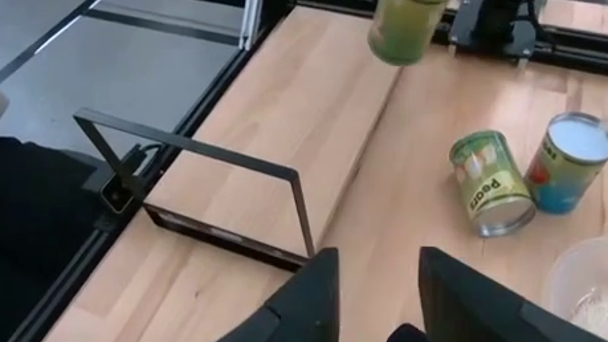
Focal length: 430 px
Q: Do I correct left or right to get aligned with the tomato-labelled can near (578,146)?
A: right
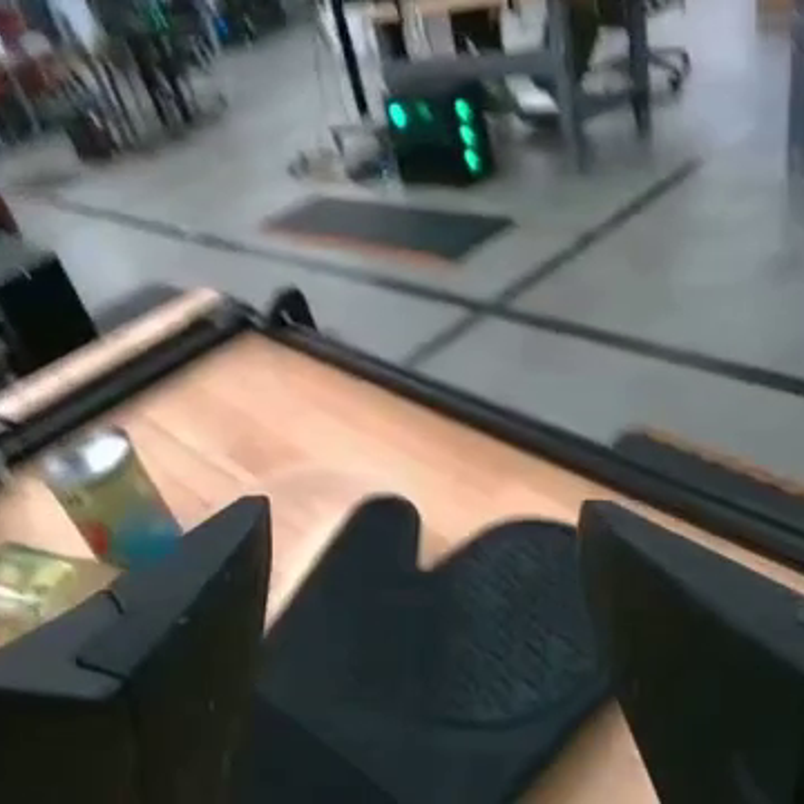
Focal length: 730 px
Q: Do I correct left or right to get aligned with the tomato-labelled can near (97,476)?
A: left
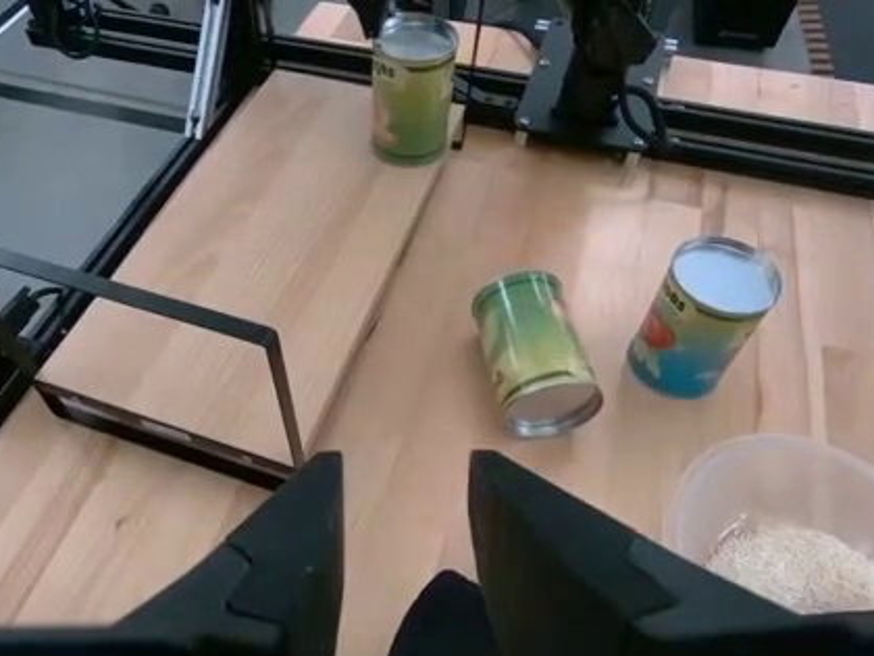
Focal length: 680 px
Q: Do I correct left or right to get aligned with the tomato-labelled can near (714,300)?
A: right
